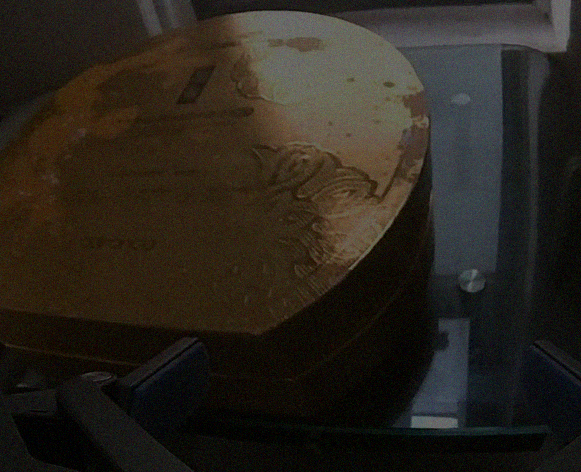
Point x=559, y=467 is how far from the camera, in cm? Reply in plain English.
Seen from the camera, point x=559, y=467 lies at a depth of 6.4 centimetres.
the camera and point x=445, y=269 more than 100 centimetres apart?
no
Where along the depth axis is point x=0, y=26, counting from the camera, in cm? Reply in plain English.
The camera sees point x=0, y=26 at a depth of 70.4 centimetres.
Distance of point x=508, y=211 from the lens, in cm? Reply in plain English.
The z-distance from the camera to point x=508, y=211 is 46.1 centimetres.
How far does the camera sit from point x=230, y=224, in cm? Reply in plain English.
Relative to the camera, point x=230, y=224 sits at a depth of 31.7 centimetres.
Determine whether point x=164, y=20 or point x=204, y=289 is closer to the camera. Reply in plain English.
Comparing how far point x=164, y=20 and point x=204, y=289 are from the camera, the nearer is point x=204, y=289.
